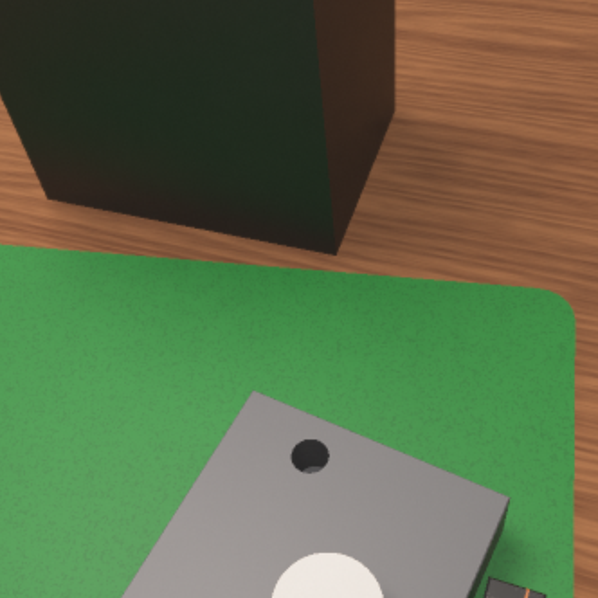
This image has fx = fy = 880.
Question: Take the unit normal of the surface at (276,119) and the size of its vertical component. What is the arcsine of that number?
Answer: 0 degrees.

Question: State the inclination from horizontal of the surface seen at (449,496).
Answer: 0 degrees.

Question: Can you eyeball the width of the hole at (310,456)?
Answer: 1.4 cm.

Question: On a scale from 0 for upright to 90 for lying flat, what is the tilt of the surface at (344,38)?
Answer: 0 degrees.

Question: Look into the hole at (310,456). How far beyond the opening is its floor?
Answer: 2.2 cm.

